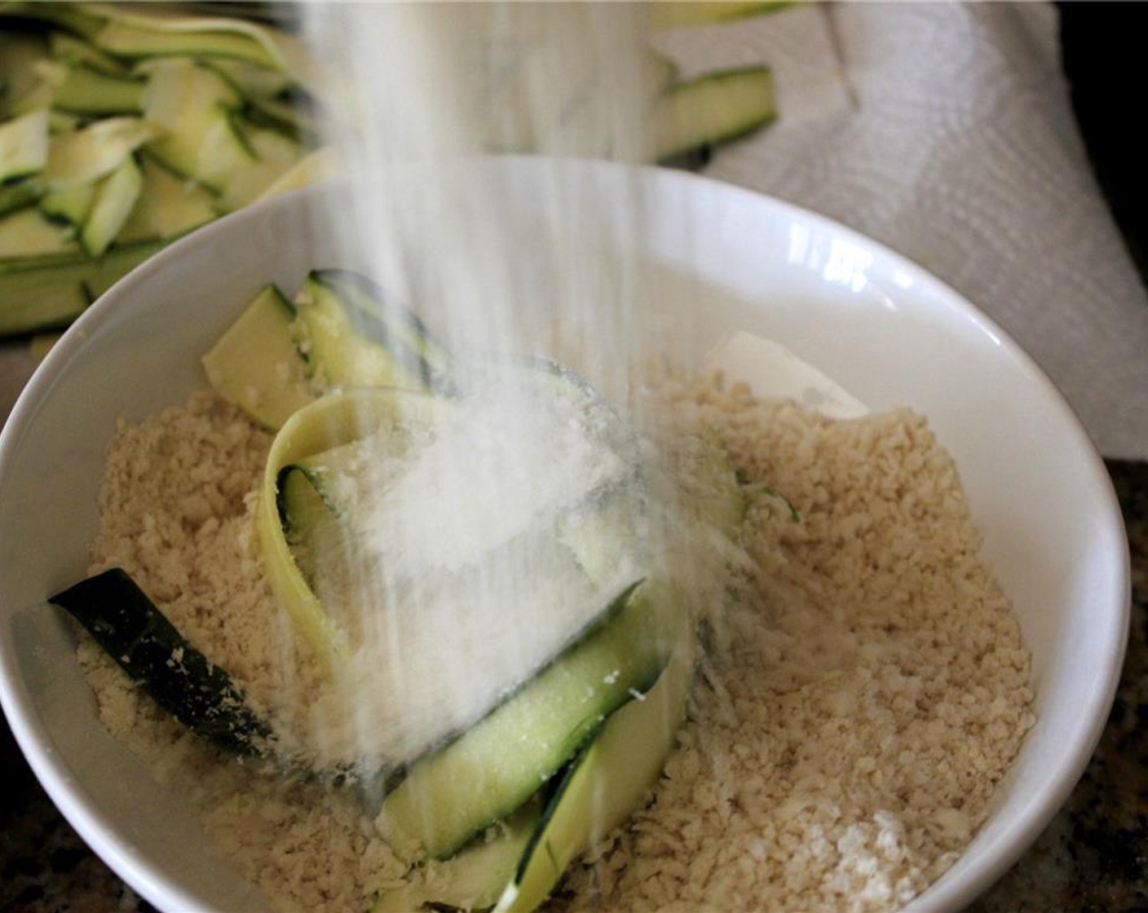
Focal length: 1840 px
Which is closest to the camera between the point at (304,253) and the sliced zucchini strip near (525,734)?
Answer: the sliced zucchini strip near (525,734)
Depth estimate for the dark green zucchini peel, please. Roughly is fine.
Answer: 373 millimetres
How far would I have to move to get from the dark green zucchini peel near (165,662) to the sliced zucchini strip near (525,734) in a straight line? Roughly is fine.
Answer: 77 millimetres
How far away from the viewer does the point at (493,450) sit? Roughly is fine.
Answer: 390 millimetres
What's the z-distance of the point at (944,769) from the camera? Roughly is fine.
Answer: 365 millimetres
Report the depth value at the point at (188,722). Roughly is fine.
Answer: 368 millimetres
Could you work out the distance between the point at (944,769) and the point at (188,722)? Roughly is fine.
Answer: 151 millimetres
